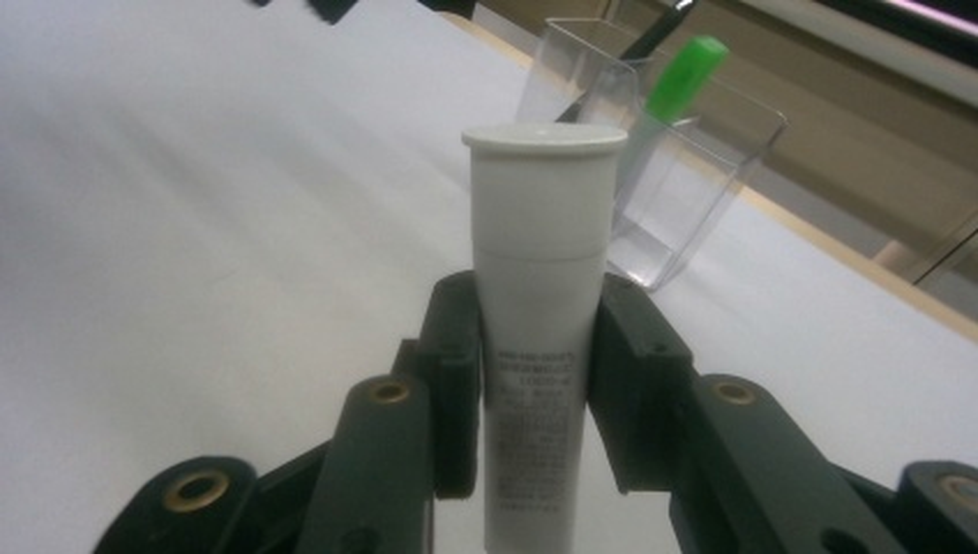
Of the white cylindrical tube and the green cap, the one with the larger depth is the green cap.
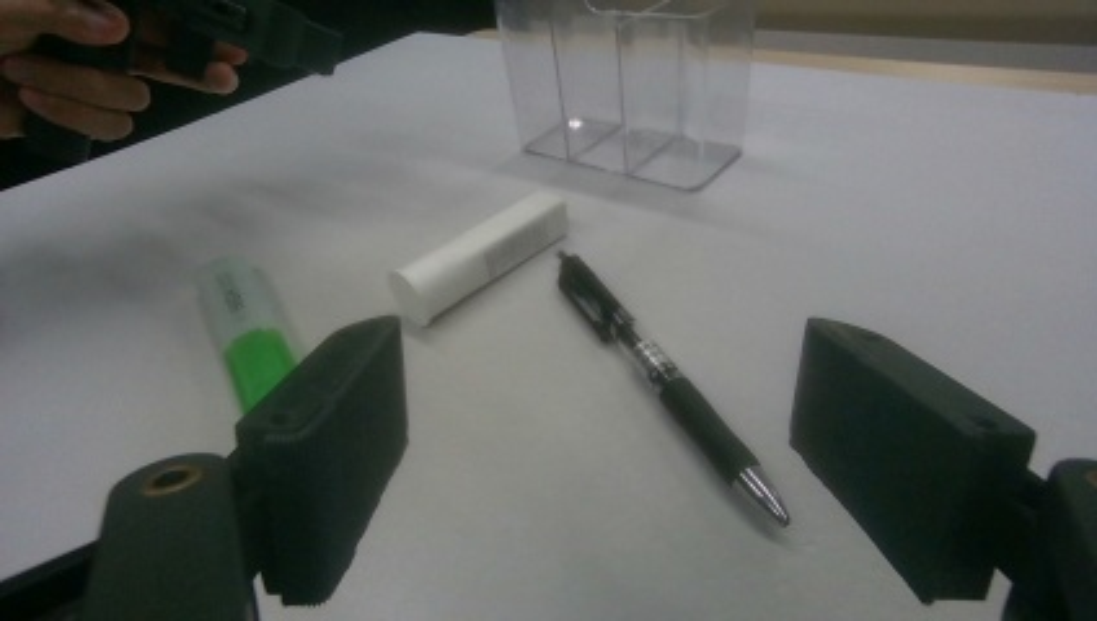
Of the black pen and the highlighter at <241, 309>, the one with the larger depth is the highlighter.
